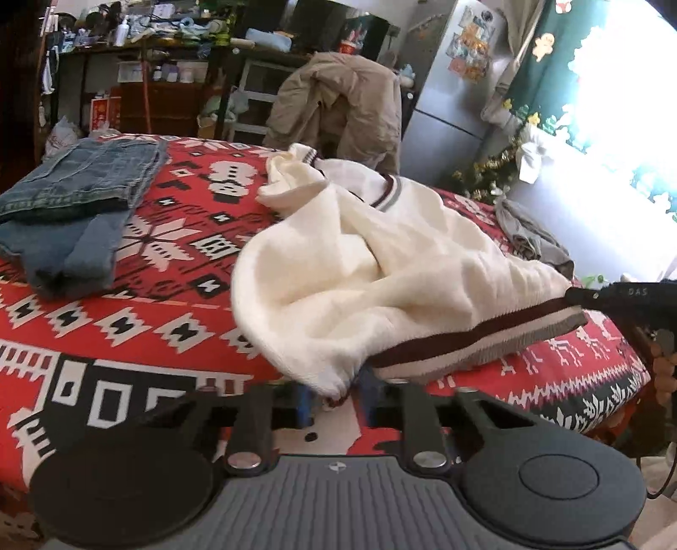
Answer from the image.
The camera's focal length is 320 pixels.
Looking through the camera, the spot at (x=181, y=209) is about 29 cm away.
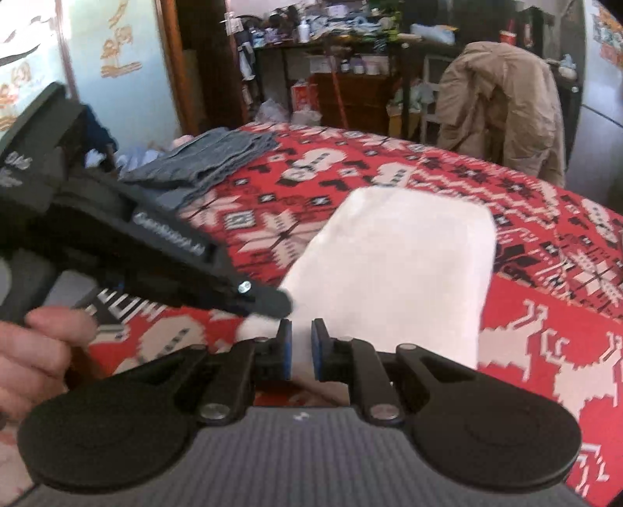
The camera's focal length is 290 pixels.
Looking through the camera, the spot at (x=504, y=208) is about 31 cm away.
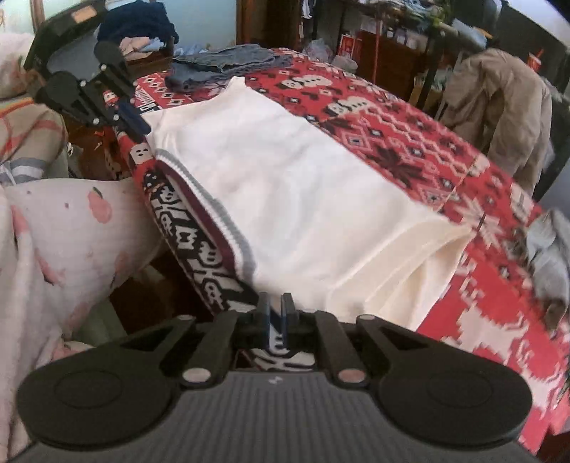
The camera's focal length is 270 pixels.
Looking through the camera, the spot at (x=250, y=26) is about 153 cm away.
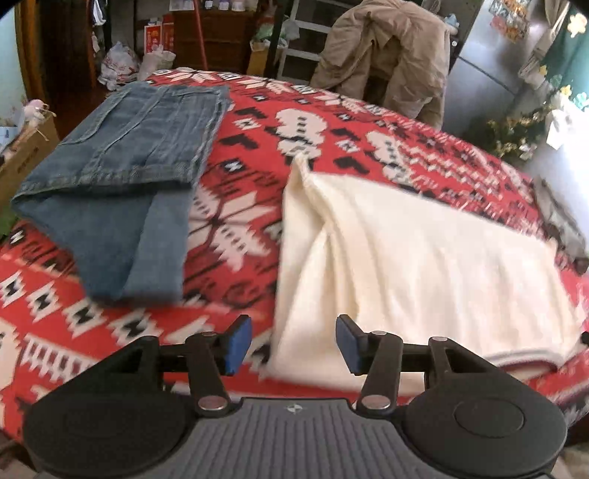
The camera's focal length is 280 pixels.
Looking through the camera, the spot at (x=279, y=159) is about 29 cm away.
